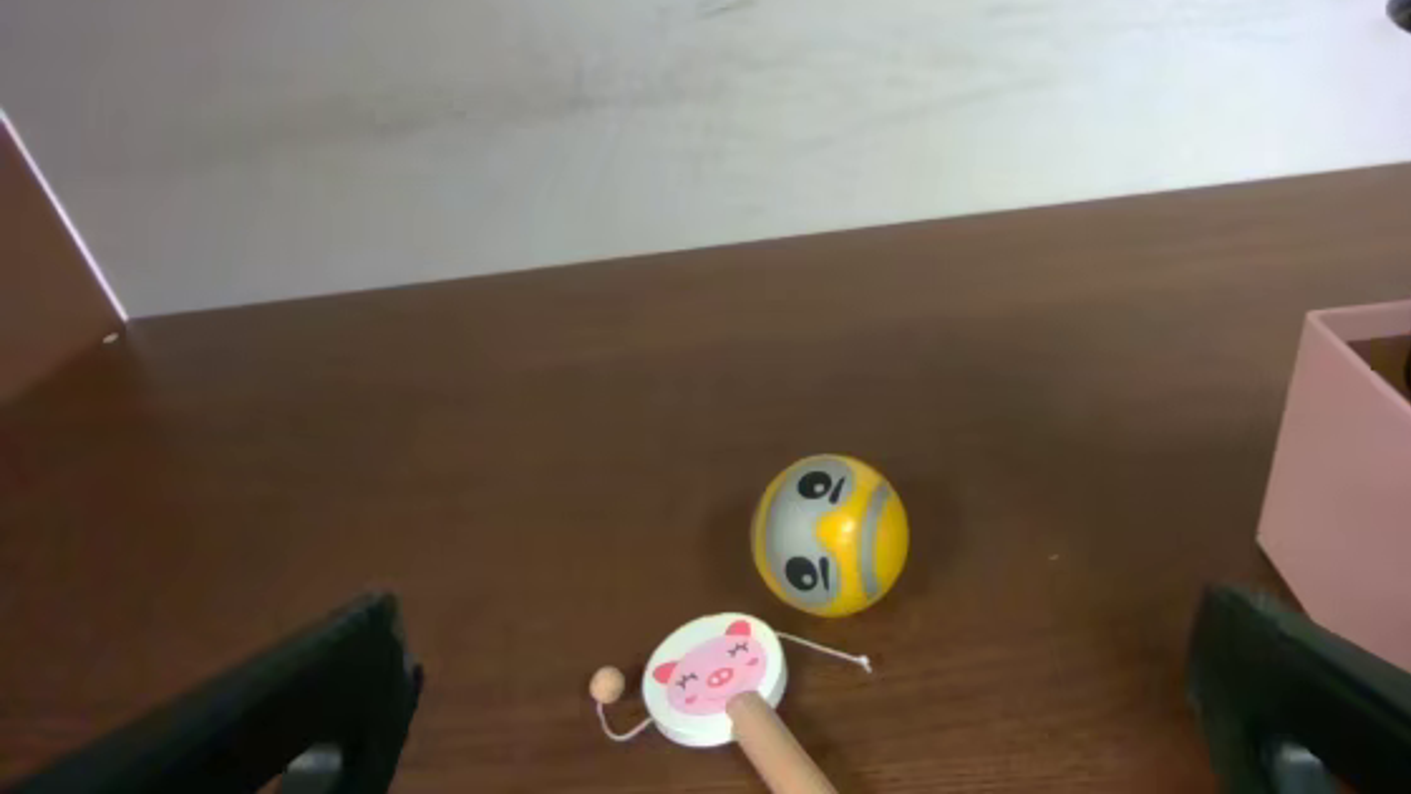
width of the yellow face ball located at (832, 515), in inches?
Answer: 2.2
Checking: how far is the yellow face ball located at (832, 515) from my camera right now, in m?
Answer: 0.282
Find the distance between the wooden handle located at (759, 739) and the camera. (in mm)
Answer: 257
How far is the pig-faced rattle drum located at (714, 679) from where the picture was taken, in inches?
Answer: 11.0
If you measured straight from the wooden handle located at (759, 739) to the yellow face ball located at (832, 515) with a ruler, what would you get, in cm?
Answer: 7.4
